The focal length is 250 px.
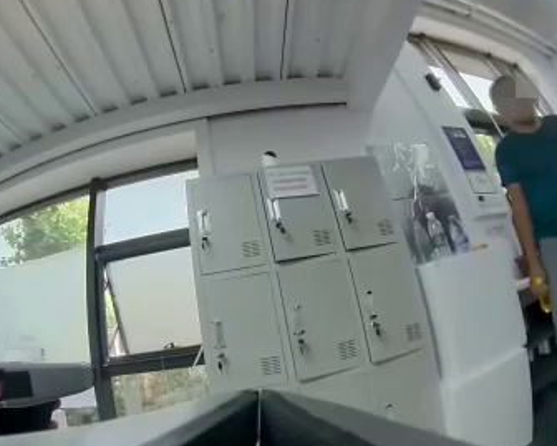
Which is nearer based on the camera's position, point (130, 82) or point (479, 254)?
point (479, 254)

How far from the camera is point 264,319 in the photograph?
86.8 cm

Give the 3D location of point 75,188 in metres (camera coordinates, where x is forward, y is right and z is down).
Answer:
(1.878, -1.805, -0.384)

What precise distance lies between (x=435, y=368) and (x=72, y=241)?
2.54 metres

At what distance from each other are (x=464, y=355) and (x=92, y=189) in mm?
2676

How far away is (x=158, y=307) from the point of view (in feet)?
5.24

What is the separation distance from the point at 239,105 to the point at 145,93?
727 millimetres

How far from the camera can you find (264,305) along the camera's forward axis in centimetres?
88.9

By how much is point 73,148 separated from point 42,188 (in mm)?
542

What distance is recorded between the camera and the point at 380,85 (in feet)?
5.91

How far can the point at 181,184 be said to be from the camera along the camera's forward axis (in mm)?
1987

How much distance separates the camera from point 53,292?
1.49 metres

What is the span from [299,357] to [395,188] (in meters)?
0.89

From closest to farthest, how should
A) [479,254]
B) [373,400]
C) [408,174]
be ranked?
[373,400] → [479,254] → [408,174]

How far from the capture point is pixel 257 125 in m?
1.86

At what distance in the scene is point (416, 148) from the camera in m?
1.35

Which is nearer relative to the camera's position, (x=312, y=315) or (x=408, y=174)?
(x=312, y=315)

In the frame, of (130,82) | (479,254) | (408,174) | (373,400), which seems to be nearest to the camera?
(373,400)

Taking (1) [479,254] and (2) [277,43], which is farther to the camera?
(2) [277,43]

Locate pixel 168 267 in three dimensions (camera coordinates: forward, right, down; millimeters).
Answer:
(1703, -806, 311)

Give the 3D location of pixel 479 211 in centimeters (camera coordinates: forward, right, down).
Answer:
(165.6, 151.5, -14.0)

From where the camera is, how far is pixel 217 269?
36.82 inches

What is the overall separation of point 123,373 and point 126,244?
94.4 cm
